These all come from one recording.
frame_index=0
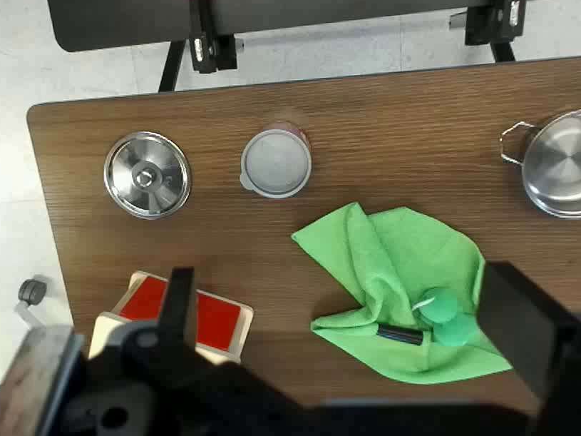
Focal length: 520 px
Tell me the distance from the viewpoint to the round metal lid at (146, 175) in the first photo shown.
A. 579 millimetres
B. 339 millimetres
A. 579 millimetres
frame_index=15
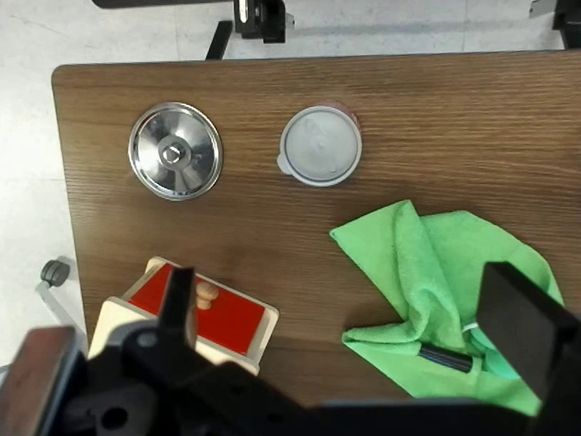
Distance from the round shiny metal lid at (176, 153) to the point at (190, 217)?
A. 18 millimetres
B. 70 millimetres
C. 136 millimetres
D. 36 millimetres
B. 70 millimetres
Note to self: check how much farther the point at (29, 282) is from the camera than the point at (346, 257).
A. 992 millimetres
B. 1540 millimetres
A. 992 millimetres
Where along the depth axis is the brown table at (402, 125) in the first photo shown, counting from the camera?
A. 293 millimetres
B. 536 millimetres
B. 536 millimetres
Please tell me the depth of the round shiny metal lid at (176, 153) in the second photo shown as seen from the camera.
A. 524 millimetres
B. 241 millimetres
A. 524 millimetres
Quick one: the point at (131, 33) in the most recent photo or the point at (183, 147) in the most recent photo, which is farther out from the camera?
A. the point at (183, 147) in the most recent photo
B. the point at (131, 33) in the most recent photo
B. the point at (131, 33) in the most recent photo
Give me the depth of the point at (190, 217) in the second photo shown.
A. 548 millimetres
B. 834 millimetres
A. 548 millimetres
